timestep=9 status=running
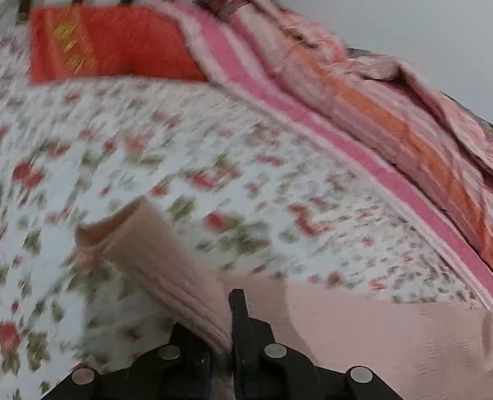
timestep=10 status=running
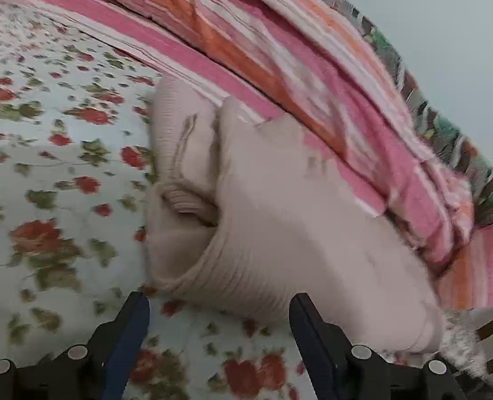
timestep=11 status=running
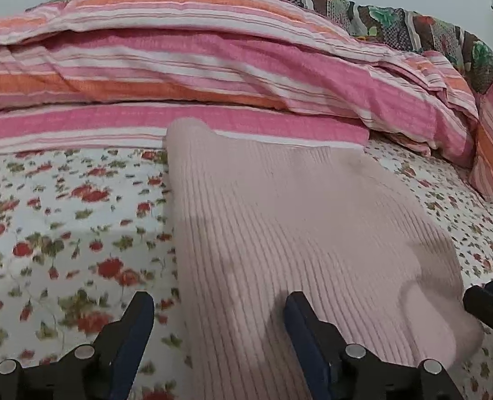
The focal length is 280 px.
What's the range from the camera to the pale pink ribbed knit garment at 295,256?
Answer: 14.9cm, roughly.
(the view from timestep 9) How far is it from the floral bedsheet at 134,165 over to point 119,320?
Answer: Looks like 12.8cm.
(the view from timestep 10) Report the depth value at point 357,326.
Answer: It's about 15.2cm away.
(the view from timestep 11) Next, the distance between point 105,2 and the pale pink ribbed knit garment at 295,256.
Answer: Straight line: 42.5cm.
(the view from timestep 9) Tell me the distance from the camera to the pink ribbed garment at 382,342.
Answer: Somewhere near 14.8cm.
